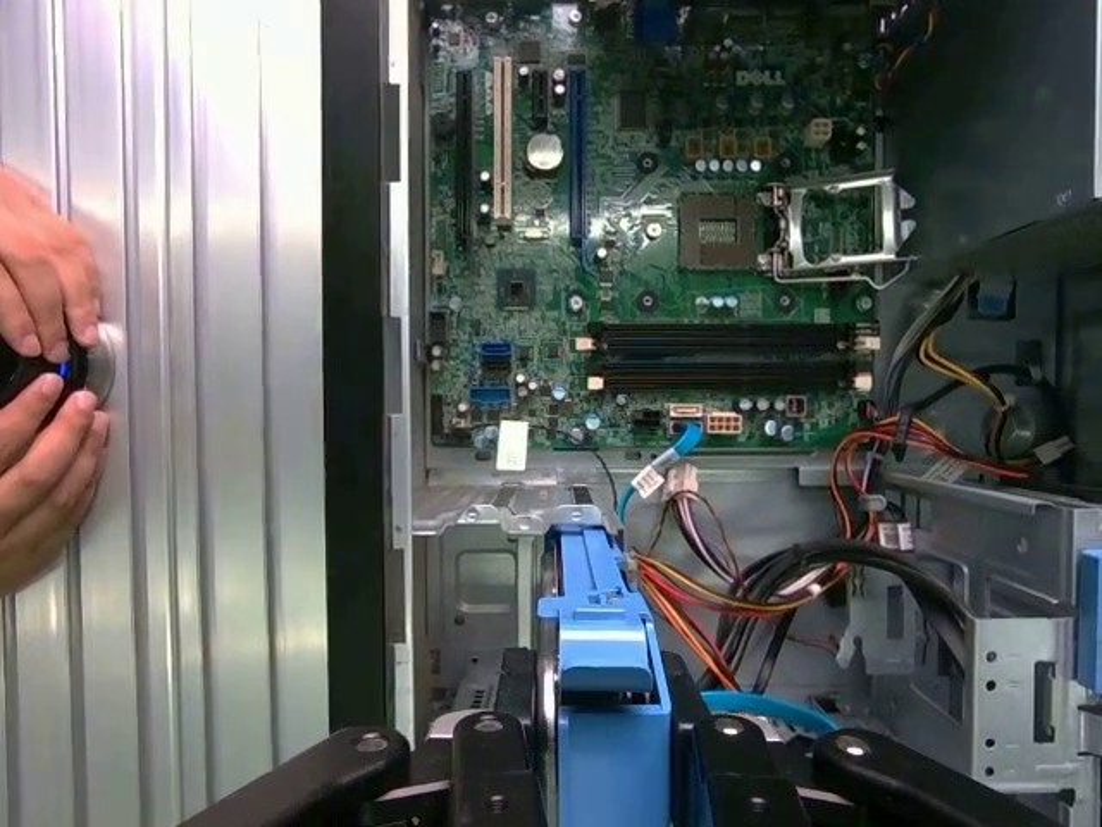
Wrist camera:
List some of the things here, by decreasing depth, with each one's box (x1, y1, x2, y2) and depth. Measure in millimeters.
1. green motherboard: [425, 0, 876, 451]; 369 mm
2. black cable bundle: [718, 539, 968, 693]; 334 mm

